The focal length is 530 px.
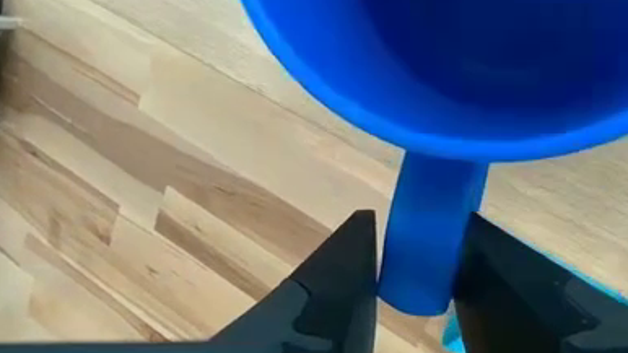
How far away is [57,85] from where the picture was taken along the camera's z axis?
47.3 centimetres

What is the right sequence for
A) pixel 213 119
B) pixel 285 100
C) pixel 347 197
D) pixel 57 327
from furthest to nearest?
pixel 57 327
pixel 213 119
pixel 347 197
pixel 285 100

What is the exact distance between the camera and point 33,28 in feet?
1.543

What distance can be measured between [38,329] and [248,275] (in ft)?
0.908

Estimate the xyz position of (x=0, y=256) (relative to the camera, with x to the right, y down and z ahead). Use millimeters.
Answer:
(-313, 79, 566)

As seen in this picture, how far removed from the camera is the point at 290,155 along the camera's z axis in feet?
1.239

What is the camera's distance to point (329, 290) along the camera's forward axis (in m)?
0.072

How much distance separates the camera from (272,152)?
384 millimetres

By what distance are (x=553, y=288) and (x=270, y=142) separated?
323 mm

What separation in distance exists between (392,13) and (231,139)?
0.287m

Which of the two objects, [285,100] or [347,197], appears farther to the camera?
[347,197]

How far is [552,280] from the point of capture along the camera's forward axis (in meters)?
0.071

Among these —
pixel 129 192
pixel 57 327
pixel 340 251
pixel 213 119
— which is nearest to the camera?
pixel 340 251

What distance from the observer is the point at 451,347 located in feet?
1.152

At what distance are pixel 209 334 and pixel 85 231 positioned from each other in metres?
0.150

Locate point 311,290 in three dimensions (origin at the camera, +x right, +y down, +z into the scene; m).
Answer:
(0.000, 0.015, 0.072)

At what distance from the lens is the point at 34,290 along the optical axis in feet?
1.814

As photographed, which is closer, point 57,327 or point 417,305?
point 417,305

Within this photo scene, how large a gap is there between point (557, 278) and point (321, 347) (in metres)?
0.036

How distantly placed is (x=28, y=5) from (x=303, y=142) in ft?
0.935

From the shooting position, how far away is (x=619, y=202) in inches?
5.97

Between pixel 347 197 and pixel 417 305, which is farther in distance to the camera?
pixel 347 197

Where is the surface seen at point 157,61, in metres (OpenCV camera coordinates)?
(-0.120, -0.090, 0.415)
